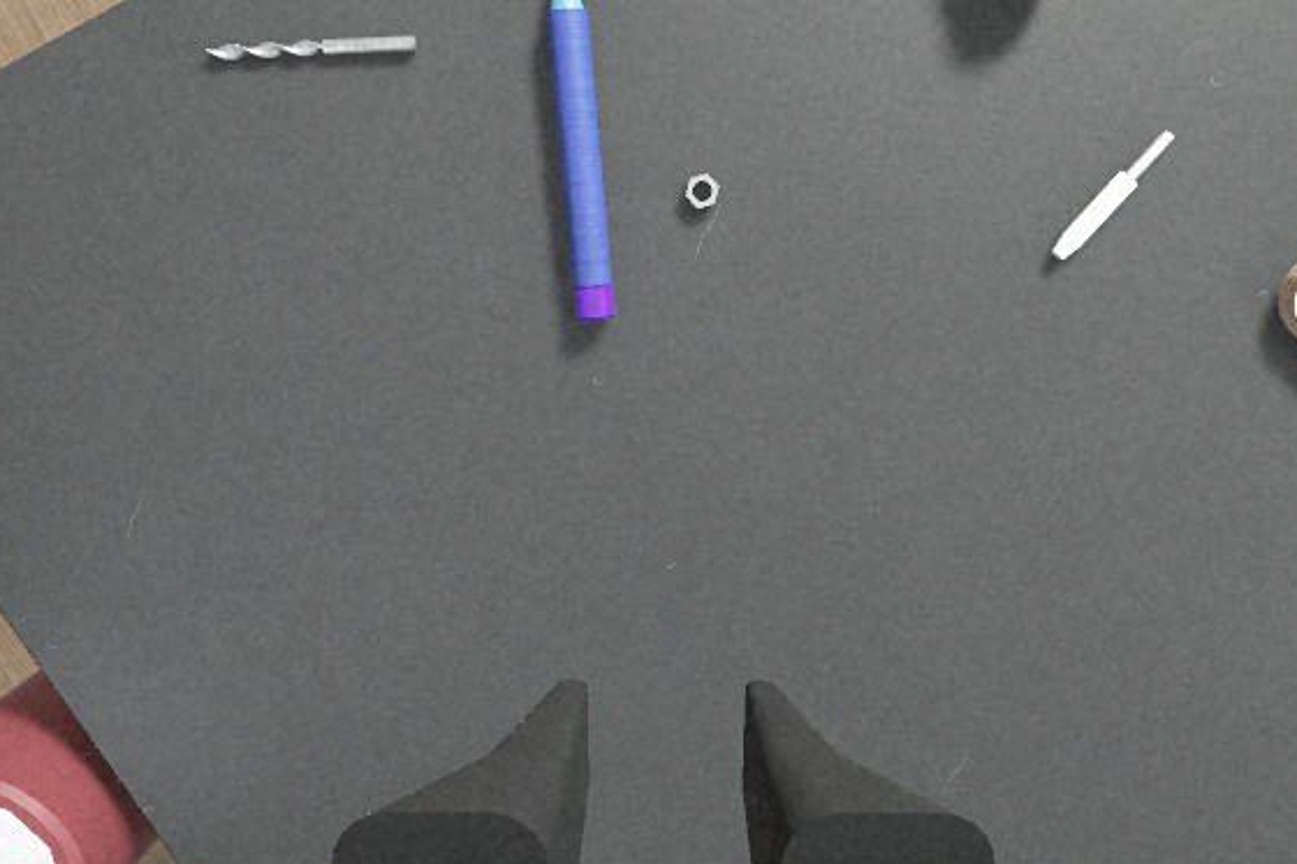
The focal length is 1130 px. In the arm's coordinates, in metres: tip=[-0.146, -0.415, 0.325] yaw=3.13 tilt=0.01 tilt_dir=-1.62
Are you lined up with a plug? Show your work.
Plug: at (1108, 200)
Going straight down, the gripper lands at: (667, 411)
Offset right in the image ≈ 0.141 m
Offset up in the image ≈ 0.072 m
Image right, in the arm's axes = (cos(yaw), sin(yaw)) = (cos(3.13), sin(3.13)) = (-1.000, 0.012)
Image up, in the arm's axes = (-sin(yaw), cos(yaw)) = (-0.012, -1.000)
Move = offset right * image right + offset up * image up = 0.141 * (-1.000, 0.012) + 0.072 * (-0.012, -1.000) = (-0.142, -0.070) m
Goal = tip + move = (-0.146, -0.415) + (-0.142, -0.070) = (-0.288, -0.485) m
Length of the move = sqrt((-0.142)^2 + (-0.070)^2) = 0.158 m
Lined up (within 0.02 m)? 0.158 >= 0.02, so no
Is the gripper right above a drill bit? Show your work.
Drill bit: at (323, 47)
Going straight down, the gripper lands at: (667, 411)
Offset right in the image ≈ -0.107 m
Offset up in the image ≈ 0.113 m
Image right, in the arm's axes = (cos(yaw), sin(yaw)) = (cos(3.13), sin(3.13)) = (-1.000, 0.012)
Image up, in the arm's axes = (-sin(yaw), cos(yaw)) = (-0.012, -1.000)
Move = offset right * image right + offset up * image up = -0.107 * (-1.000, 0.012) + 0.113 * (-0.012, -1.000) = (0.106, -0.114) m
Goal = tip + move = (-0.146, -0.415) + (0.106, -0.114) = (-0.040, -0.529) m
Length of the move = sqrt(0.106^2 + (-0.114)^2) = 0.156 m
Lined up (within 0.02 m)? 0.156 >= 0.02, so no
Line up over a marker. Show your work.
Marker: at (580, 158)
Going straight down, the gripper lands at: (667, 411)
Offset right in the image ≈ -0.028 m
Offset up in the image ≈ 0.082 m
Image right, in the arm's axes = (cos(yaw), sin(yaw)) = (cos(3.13), sin(3.13)) = (-1.000, 0.012)
Image up, in the arm's axes = (-sin(yaw), cos(yaw)) = (-0.012, -1.000)
Move = offset right * image right + offset up * image up = -0.028 * (-1.000, 0.012) + 0.082 * (-0.012, -1.000) = (0.027, -0.082) m
Goal = tip + move = (-0.146, -0.415) + (0.027, -0.082) = (-0.119, -0.497) m
Length of the move = sqrt(0.027^2 + (-0.082)^2) = 0.086 m
Already lined up (within 0.02 m)? 0.086 >= 0.02, so no
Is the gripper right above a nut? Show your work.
Nut: at (709, 181)
Going straight down, the gripper lands at: (667, 411)
Offset right in the image ≈ 0.012 m
Offset up in the image ≈ 0.075 m
Image right, in the arm's axes = (cos(yaw), sin(yaw)) = (cos(3.13), sin(3.13)) = (-1.000, 0.012)
Image up, in the arm's axes = (-sin(yaw), cos(yaw)) = (-0.012, -1.000)
Move = offset right * image right + offset up * image up = 0.012 * (-1.000, 0.012) + 0.075 * (-0.012, -1.000) = (-0.013, -0.075) m
Goal = tip + move = (-0.146, -0.415) + (-0.013, -0.075) = (-0.159, -0.490) m
Length of the move = sqrt((-0.013)^2 + (-0.075)^2) = 0.076 m
Lined up (within 0.02 m)? 0.076 >= 0.02, so no
